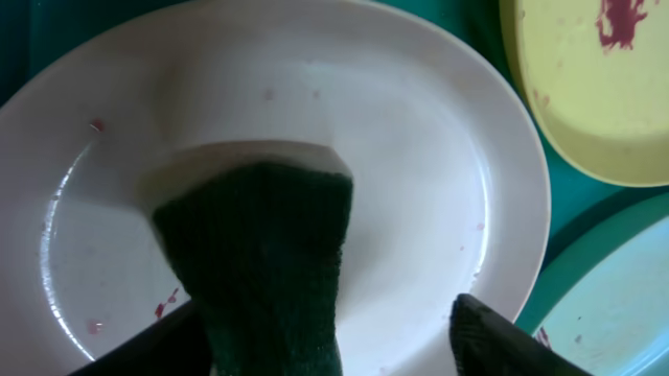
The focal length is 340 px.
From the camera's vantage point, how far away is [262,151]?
10.5 centimetres

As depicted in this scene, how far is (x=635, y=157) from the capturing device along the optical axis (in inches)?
5.53

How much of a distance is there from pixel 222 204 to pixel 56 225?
0.195 ft

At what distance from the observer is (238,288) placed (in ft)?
0.266

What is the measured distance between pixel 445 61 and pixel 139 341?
0.103 metres

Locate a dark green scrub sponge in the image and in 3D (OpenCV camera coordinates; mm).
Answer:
(261, 251), at (-18, 15, 81)

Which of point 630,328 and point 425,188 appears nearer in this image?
point 425,188

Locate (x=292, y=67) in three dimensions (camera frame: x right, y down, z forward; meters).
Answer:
(-0.012, -0.034, 0.096)

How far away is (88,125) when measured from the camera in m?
0.087

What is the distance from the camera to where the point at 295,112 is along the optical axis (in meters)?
0.102

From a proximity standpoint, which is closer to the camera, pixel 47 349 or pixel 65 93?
pixel 65 93

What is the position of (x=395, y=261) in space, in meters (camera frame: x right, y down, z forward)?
(0.024, 0.030, 0.139)

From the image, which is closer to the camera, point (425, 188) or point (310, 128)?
point (310, 128)

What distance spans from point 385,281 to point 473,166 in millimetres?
58

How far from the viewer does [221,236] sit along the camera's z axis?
7.8cm

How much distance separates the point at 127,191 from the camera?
100 millimetres

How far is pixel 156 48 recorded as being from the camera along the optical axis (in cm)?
8.3

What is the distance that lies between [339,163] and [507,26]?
0.226 feet
